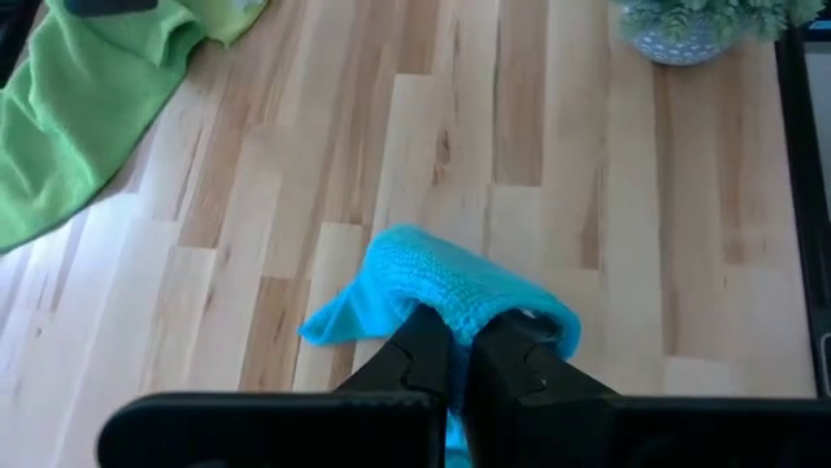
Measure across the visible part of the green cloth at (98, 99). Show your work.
Physical size ~ 12.8 cm
Endpoints: (31, 38), (140, 137)
Size in pixels = sqrt((140 - 31)**2 + (137 - 38)**2) = 147 px
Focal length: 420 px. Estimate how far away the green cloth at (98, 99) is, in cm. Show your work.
Distance = focal length * physical size / size in pixels = 420 * 12.8 / 147 = 36.6 cm
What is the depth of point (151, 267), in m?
0.356
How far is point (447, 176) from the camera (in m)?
0.347
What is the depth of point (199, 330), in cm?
33.6
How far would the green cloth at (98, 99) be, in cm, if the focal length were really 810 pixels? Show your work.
Distance = focal length * physical size / size in pixels = 810 * 12.8 / 147 = 70.5 cm
